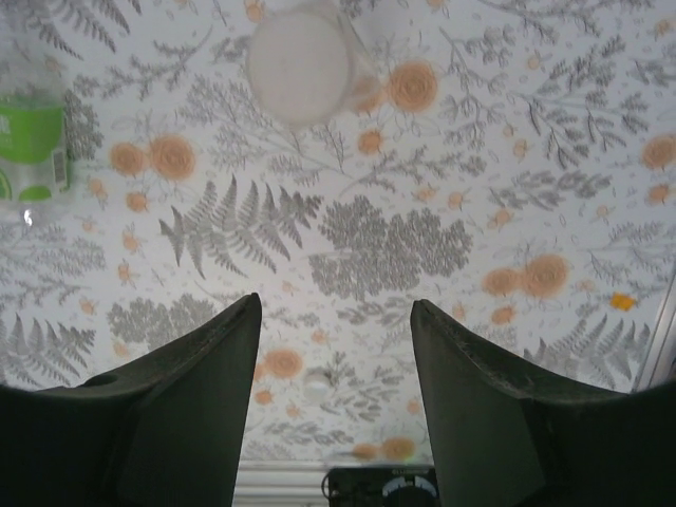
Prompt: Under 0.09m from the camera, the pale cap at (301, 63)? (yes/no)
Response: no

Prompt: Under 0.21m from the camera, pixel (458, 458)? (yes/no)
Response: yes

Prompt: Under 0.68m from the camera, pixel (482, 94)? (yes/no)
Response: yes

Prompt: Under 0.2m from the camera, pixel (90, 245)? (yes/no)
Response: no

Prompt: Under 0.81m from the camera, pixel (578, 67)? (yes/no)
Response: yes

